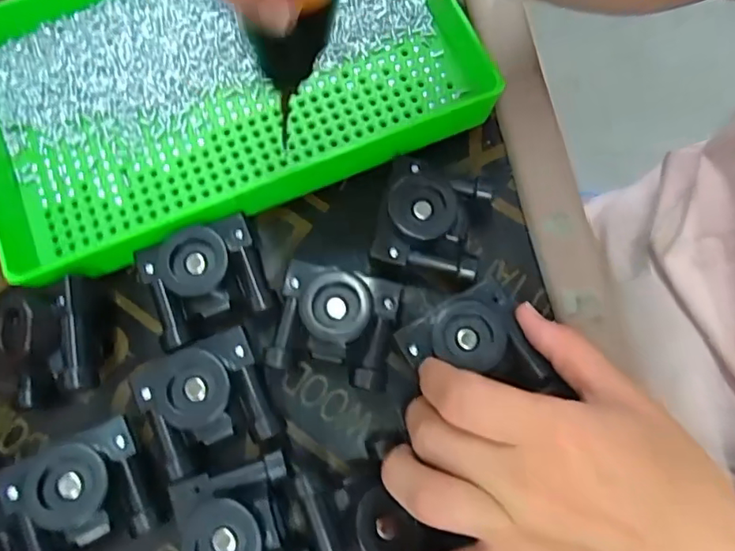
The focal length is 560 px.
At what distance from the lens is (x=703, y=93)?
93.9 cm

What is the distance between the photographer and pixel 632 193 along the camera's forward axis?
389 millimetres

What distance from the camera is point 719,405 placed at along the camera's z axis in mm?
280

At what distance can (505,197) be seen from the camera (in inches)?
11.61

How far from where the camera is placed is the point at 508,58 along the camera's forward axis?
0.961 ft

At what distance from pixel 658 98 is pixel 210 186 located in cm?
96.6

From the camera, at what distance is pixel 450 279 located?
0.850 ft

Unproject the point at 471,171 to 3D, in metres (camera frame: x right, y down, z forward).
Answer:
(0.056, -0.056, 0.301)

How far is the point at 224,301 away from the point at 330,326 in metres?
0.052

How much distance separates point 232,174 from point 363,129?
2.79 inches

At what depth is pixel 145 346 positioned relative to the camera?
276 millimetres

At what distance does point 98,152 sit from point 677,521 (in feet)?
0.979

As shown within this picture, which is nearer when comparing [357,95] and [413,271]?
[413,271]

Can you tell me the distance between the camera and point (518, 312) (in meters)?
0.255

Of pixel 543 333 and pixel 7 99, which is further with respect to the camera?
pixel 7 99

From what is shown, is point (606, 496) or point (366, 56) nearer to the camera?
point (606, 496)

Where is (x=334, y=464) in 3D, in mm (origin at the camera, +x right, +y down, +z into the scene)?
(-15, 88, 265)

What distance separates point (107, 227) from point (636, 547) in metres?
0.261

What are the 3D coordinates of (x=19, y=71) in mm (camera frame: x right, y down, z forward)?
(-183, -107, 288)

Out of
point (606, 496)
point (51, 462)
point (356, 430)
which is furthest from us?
point (356, 430)

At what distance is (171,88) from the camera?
0.287m

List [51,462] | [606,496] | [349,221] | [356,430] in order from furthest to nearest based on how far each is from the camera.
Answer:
[349,221] → [356,430] → [51,462] → [606,496]
